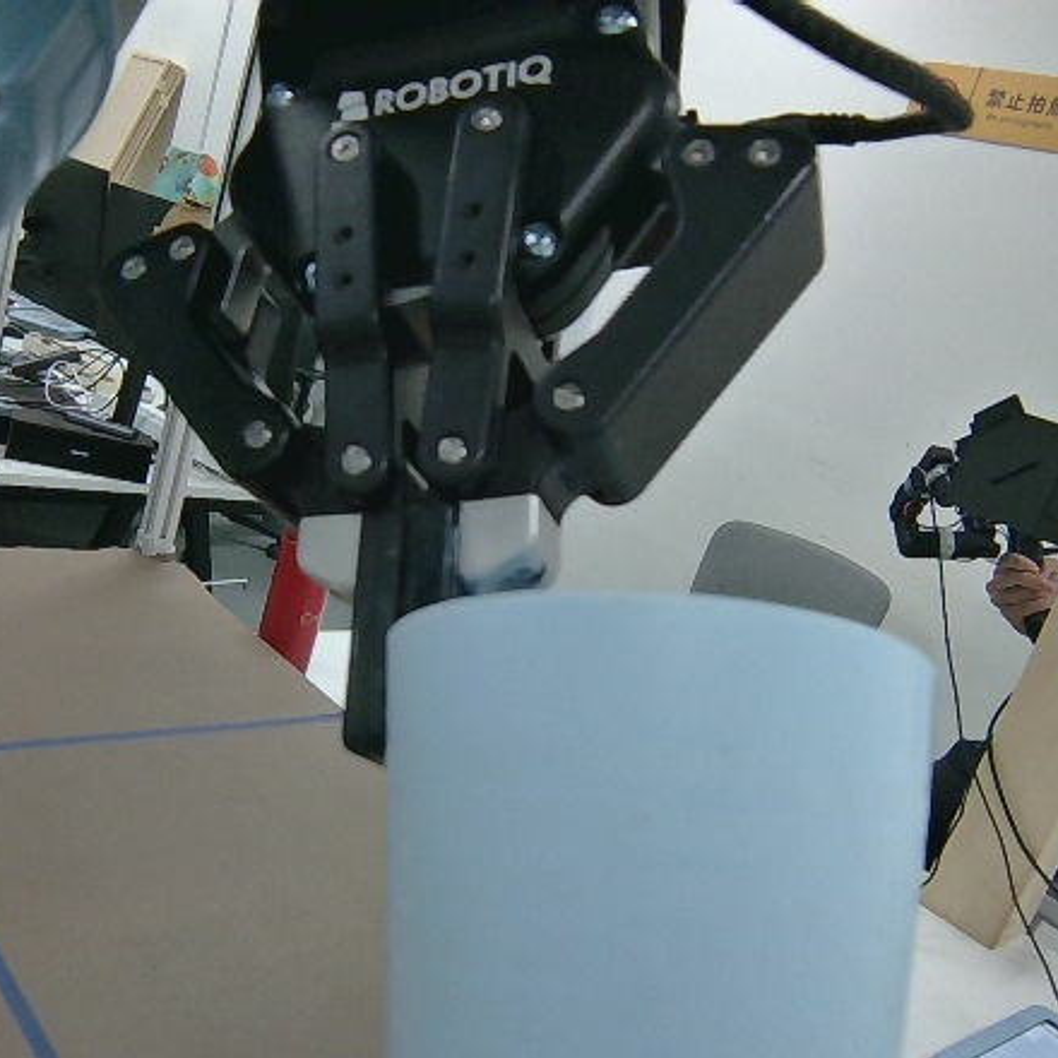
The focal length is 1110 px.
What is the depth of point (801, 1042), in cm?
11.9
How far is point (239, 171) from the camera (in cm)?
20.9
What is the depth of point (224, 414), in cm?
18.7
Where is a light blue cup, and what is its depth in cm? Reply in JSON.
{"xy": [657, 811], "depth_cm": 12.0}
